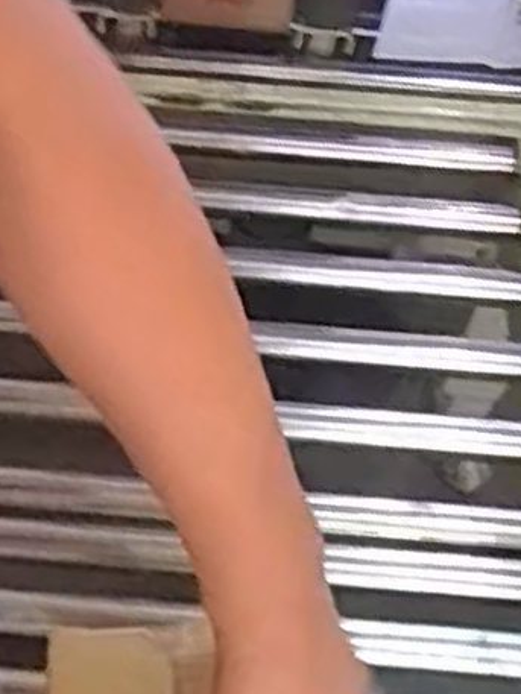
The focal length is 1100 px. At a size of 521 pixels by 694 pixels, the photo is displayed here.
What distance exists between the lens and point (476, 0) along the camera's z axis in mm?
908

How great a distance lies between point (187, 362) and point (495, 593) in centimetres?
39.5

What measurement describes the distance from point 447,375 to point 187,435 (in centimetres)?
44.1

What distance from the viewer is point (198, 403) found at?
0.425 meters

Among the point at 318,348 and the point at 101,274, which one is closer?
the point at 101,274

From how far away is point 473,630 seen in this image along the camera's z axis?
72.2cm

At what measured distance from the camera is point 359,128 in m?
0.933

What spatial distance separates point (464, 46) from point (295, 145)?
0.179m

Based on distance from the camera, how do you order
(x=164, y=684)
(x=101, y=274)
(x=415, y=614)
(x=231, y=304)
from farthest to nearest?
1. (x=415, y=614)
2. (x=164, y=684)
3. (x=231, y=304)
4. (x=101, y=274)

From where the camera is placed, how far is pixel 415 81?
96.3 cm

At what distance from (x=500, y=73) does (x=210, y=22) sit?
0.258 meters

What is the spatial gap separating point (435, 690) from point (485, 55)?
0.532 m

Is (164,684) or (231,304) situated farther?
(164,684)

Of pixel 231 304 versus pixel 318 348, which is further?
pixel 318 348

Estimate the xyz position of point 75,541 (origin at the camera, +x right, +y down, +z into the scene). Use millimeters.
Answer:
(-122, 126, 733)

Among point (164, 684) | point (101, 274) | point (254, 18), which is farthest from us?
point (254, 18)

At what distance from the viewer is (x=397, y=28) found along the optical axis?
96.4 centimetres

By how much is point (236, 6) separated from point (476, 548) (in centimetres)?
49.6

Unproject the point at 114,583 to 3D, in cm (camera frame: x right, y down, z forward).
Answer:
(-9.4, 15.1, 72.1)

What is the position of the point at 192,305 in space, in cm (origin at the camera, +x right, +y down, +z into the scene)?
(-2.6, -1.6, 42.1)

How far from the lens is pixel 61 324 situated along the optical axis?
0.425m

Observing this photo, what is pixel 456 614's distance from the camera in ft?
2.387

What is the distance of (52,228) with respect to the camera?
1.280ft
